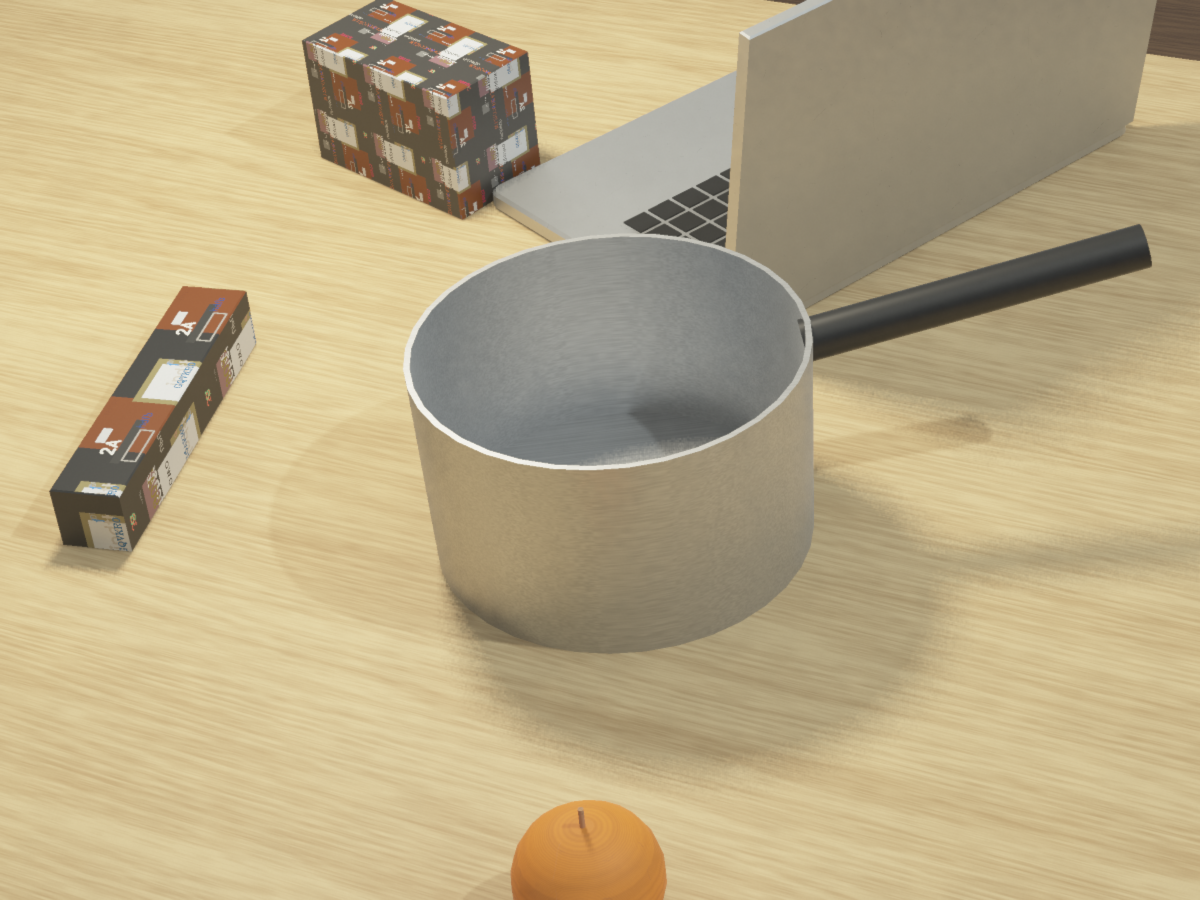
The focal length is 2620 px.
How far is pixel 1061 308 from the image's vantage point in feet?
4.823

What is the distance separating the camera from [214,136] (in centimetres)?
170.3

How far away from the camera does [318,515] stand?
137.5cm

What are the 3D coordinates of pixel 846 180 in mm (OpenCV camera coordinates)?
(136, -148, 1442)

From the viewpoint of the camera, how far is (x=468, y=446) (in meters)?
1.219

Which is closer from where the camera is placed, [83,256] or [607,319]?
[607,319]

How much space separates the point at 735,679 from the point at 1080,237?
0.423 metres

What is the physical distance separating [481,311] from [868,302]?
20.5cm

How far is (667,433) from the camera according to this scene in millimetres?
1400

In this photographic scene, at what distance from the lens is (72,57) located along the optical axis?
5.928ft

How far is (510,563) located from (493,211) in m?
0.403

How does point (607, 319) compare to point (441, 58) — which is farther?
point (441, 58)

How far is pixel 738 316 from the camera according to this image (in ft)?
4.433

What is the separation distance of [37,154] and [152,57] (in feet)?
0.443

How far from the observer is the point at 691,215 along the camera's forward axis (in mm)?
1555

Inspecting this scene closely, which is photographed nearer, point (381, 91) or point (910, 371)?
point (910, 371)

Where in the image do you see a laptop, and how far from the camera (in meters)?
[855, 132], 1.422 meters

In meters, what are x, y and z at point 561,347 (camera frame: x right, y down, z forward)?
(-0.020, -0.054, 1.388)
